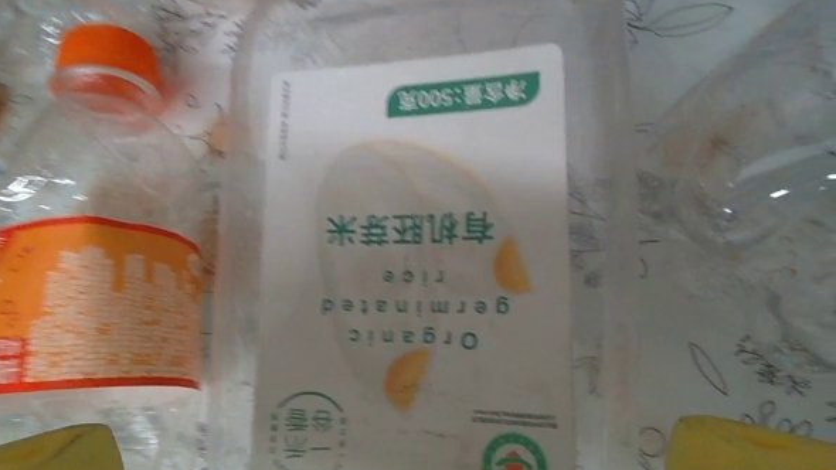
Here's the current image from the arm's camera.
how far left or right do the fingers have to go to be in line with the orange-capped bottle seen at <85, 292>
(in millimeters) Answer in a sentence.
Relative to the jaws, the side-to-side position of the orange-capped bottle seen at <85, 292> is 73 millimeters left.
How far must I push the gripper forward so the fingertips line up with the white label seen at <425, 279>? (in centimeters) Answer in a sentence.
For the fingertips to be even with the white label seen at <425, 279>, the arm must advance 2 centimeters.
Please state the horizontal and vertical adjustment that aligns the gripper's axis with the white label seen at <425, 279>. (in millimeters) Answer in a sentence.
Aligning the claw with the white label seen at <425, 279> in the gripper frame takes 6 millimeters right and 20 millimeters up.
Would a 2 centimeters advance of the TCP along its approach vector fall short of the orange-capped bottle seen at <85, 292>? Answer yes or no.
yes
